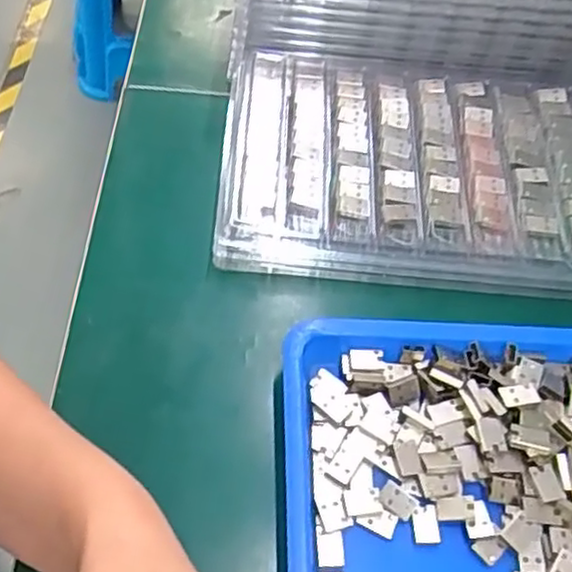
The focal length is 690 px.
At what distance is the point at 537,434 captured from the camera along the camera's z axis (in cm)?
34.8

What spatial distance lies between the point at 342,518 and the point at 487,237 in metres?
0.19

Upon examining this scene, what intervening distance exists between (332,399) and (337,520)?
0.198ft

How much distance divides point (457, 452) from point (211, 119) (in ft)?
0.89

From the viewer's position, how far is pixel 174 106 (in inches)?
19.48

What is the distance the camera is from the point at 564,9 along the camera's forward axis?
0.46 metres

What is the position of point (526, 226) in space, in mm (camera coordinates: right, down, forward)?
(143, -35, 427)

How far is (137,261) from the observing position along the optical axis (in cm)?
40.4

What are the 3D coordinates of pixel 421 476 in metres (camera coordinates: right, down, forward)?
(0.066, 0.094, 0.343)

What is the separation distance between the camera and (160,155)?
447 millimetres

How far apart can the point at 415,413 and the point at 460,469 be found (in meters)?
0.03

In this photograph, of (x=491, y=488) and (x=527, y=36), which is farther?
(x=527, y=36)

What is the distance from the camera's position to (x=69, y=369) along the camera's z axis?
0.37 m

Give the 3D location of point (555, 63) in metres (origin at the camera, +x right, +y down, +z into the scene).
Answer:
(0.184, -0.153, 0.494)

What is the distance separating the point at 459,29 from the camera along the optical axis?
18.81 inches

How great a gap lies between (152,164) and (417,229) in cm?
17.2

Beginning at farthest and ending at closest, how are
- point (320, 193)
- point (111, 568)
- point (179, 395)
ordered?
point (320, 193)
point (179, 395)
point (111, 568)

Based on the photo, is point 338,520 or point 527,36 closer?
point 338,520

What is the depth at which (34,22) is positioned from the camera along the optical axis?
5.688ft

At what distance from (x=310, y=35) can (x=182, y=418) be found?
0.28 metres

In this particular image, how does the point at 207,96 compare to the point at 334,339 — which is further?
the point at 207,96

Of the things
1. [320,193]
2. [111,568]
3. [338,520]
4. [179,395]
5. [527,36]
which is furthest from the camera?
[527,36]

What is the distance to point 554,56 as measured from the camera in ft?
1.61
